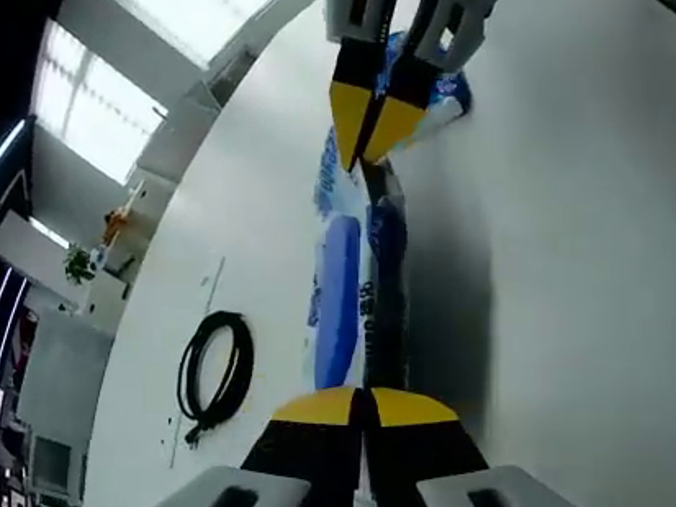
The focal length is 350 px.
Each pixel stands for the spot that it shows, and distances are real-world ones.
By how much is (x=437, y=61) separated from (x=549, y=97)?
0.12 metres

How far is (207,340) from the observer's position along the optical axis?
1.223ft

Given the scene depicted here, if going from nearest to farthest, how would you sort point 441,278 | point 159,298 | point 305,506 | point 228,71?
point 305,506 → point 441,278 → point 159,298 → point 228,71

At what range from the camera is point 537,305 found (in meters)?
0.15

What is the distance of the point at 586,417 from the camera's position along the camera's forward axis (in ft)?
0.36

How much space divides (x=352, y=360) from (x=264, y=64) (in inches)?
48.83

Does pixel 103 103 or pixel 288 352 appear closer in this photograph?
pixel 288 352

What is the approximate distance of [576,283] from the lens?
0.458 feet

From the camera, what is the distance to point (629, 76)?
0.15m

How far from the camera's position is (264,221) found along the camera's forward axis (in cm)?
41.1

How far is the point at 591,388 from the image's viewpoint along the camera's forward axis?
113 mm

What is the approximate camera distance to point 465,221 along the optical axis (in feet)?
0.68

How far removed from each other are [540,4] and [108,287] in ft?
10.87

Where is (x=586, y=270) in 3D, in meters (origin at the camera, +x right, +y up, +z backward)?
(0.121, -0.011, -0.138)

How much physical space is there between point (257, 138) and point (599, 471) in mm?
664

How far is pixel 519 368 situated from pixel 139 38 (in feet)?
10.28

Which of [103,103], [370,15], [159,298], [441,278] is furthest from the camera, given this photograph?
[103,103]

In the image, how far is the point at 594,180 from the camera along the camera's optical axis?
0.496 ft

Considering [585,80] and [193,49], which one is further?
[193,49]

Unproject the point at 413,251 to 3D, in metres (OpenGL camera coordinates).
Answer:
(0.050, 0.001, -0.227)

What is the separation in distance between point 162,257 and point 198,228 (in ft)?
0.63

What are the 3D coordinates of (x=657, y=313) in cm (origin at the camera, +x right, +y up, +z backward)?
(13.9, -3.0, -10.3)

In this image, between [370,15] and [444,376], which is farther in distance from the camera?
[444,376]
